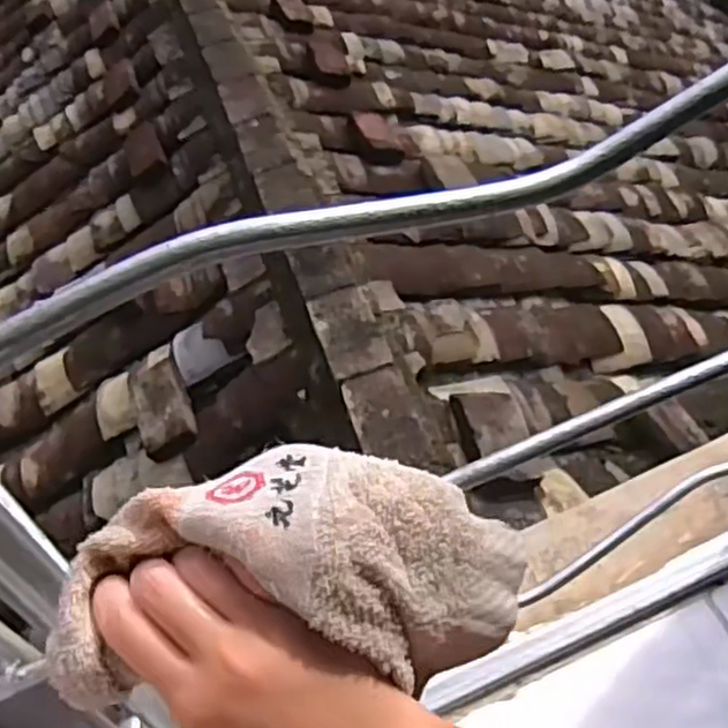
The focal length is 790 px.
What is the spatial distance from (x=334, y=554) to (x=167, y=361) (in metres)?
1.844

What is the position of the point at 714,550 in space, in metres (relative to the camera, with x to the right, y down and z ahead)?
(0.270, 0.144, 0.603)

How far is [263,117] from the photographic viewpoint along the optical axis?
2.311m

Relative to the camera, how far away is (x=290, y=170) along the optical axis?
2074 millimetres

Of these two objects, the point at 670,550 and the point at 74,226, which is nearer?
the point at 670,550

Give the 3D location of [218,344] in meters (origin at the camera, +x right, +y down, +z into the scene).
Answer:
(-0.376, -0.051, 2.034)

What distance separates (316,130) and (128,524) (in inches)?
96.00

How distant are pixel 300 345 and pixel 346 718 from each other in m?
1.570

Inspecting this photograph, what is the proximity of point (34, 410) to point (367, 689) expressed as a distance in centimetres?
231.1

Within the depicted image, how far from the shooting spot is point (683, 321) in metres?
2.227

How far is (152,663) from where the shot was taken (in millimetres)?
276

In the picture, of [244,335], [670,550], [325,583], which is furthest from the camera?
[244,335]

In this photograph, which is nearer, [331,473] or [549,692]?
[331,473]

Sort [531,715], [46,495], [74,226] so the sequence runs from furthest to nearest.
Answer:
1. [74,226]
2. [46,495]
3. [531,715]

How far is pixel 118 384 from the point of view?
2151mm

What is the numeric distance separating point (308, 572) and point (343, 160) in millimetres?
2244

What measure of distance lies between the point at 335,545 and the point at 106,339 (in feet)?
7.058

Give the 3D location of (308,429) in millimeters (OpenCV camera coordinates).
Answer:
(-121, 144, 1721)

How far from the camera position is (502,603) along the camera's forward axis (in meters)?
0.316

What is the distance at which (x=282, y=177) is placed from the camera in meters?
2.044

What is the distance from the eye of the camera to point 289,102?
2.723 m

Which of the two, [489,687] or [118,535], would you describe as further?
[489,687]

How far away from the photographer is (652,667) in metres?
0.552
